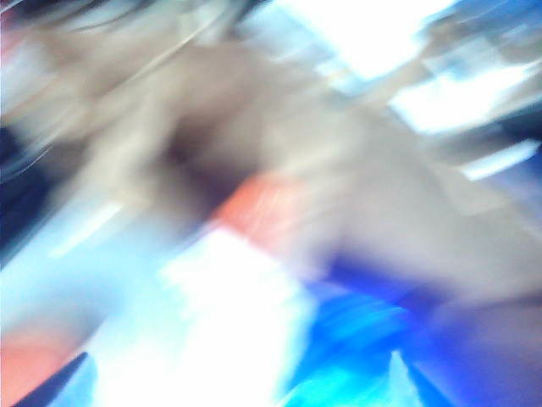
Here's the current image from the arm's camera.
Let me know the depth of the point at (334, 96). Measure in millimetres. Roughly is fine.
451 mm
So how far is the point at (351, 103) from the point at (410, 196)? Measure in millimetres. Roughly is fine.
128 mm
What distance separates the point at (351, 103) from the camera? Measure in millimetres. Roughly is fine.
453 mm
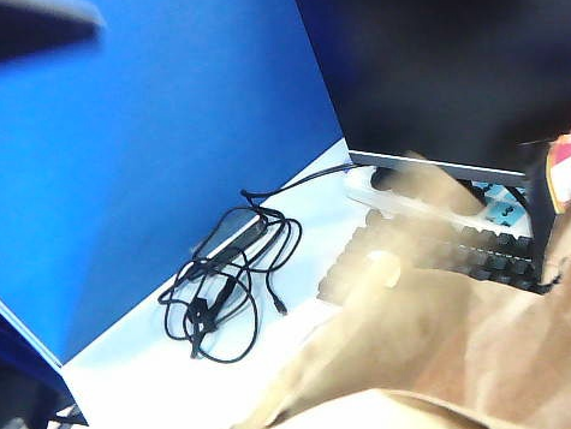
Let me know the depth of the point at (99, 158). Measure in millimetres. Roughly is fine.
686 mm
So how far is the point at (153, 357) from the point at (114, 237)? Measure in millimetres. Roughly is fine.
168 mm
What distance separates the point at (153, 357) from the camera? Measure in millimetres. Roughly is fine.
686 mm
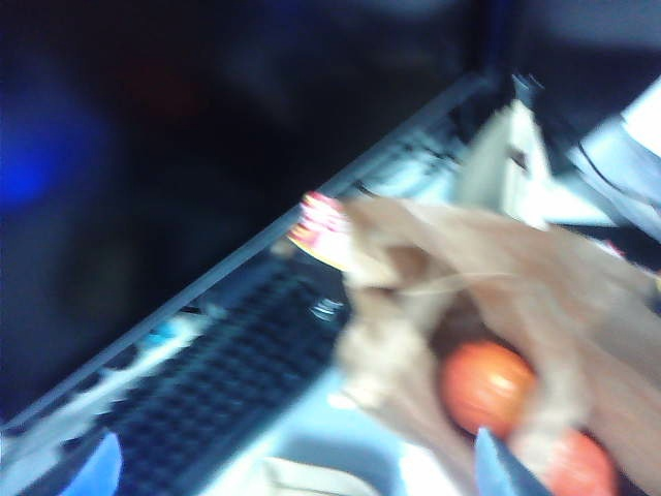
Let me know the depth of the point at (449, 25). Measure in millimetres. Roughly is fine.
470 mm
So how far is the point at (449, 25) from the point at (258, 179)? Measure in millimetres. Roughly is fine.
249 mm
What distance separates the point at (366, 430) from the camera? Measure in millimetres. Roughly is fine.
502 mm
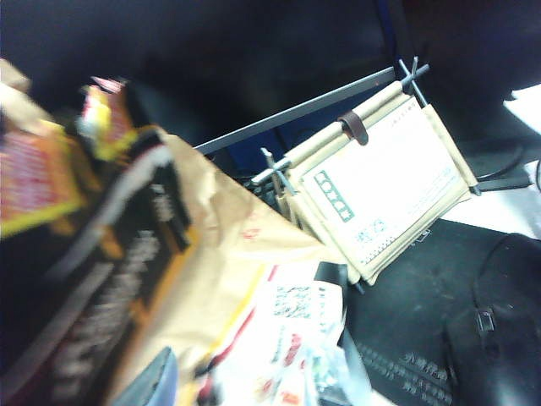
Let me know the depth of the point at (177, 78). Measure in millimetres. Roughly is fine.
502 mm
So how far is the point at (62, 134) from the point at (17, 188)? Measure in millimetres. Roughly is fine.
40 mm
What distance separates the point at (44, 252) from the camera? Measure in millimetres. Roughly is fine.
185 mm
